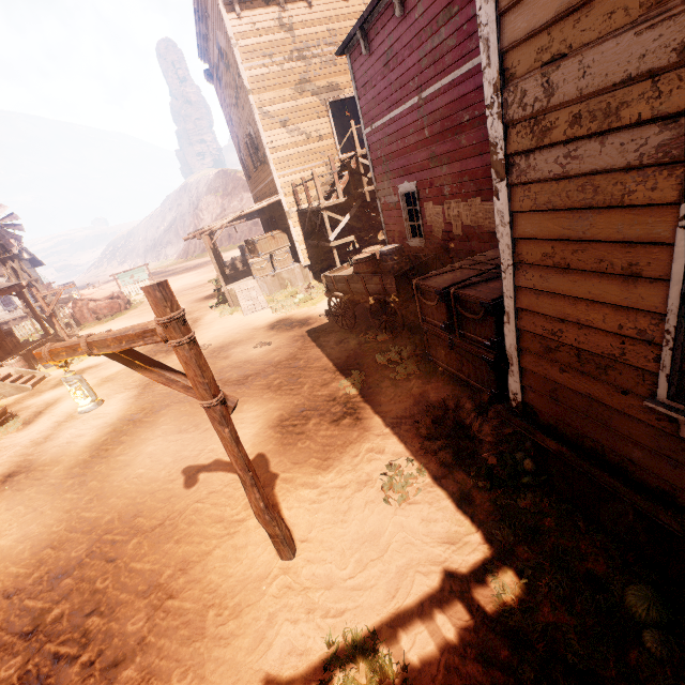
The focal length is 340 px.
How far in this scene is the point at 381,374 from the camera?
286 inches

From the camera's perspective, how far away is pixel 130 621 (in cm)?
386

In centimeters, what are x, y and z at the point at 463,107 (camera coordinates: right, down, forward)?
(233, -451, 658)

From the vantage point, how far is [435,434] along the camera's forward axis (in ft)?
16.0

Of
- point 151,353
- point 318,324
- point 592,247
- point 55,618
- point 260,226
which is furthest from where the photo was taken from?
point 260,226

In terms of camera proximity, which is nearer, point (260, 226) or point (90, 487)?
point (90, 487)

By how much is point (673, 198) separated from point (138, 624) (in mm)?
5931

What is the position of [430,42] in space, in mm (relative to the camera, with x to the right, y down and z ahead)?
(1741, -5920, 6754)

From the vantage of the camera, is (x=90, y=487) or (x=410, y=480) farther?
(x=90, y=487)

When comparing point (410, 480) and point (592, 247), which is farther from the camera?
point (410, 480)

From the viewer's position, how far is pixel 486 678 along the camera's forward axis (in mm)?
2660

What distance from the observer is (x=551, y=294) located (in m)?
2.78

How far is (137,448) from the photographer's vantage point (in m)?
7.18

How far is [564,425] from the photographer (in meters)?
3.19

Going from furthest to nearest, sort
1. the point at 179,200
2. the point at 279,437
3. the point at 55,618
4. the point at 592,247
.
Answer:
the point at 179,200 → the point at 279,437 → the point at 55,618 → the point at 592,247

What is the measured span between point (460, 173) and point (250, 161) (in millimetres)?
15590

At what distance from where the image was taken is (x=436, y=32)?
655 cm

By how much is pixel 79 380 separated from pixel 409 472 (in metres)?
3.99

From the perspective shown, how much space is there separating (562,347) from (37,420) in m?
13.3

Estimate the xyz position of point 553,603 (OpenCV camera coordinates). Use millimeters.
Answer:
(1840, 2268, 2980)

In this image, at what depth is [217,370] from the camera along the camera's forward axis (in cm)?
988

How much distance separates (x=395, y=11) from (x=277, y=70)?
8.87 m

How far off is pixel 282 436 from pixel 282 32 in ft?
52.5
